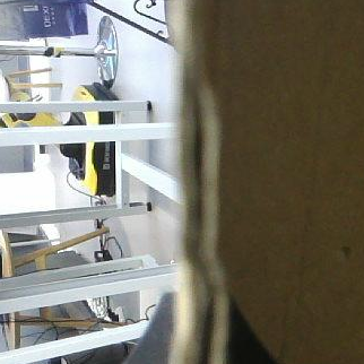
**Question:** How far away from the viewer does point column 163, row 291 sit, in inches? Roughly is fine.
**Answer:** Around 86 inches.

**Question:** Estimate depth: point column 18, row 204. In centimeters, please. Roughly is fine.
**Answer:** About 397 centimeters.

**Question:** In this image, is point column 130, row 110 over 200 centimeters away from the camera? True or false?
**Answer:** true

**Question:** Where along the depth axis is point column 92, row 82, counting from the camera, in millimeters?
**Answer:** Roughly 3130 millimeters from the viewpoint.

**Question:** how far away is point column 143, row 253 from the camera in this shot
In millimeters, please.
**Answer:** Maybe 2773 millimeters.

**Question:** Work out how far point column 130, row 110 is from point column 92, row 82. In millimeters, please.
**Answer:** Approximately 632 millimeters.

